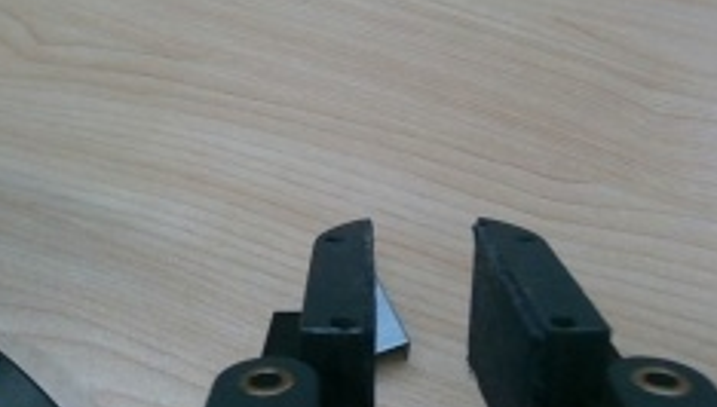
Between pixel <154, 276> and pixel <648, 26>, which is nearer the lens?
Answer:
Pixel <154, 276>
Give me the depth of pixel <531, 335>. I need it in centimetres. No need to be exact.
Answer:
8 cm
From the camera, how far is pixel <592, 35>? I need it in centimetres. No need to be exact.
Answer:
28 cm
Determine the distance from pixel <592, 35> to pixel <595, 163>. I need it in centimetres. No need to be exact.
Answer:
8 cm
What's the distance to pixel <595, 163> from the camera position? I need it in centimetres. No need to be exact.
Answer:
23 cm
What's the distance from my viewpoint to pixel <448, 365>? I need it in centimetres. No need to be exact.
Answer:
17 cm
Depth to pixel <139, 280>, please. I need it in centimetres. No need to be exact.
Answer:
19 cm
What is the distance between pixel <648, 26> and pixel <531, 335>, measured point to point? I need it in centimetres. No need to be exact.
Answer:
25 cm
